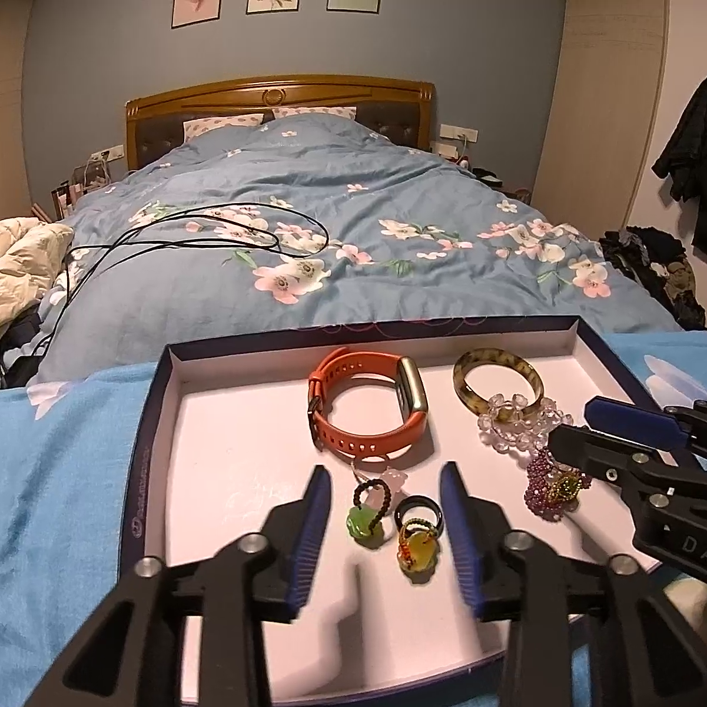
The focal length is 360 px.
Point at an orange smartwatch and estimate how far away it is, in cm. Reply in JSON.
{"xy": [345, 362], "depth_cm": 21.3}
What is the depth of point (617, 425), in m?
0.156
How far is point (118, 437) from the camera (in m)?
0.168
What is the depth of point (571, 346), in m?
0.266
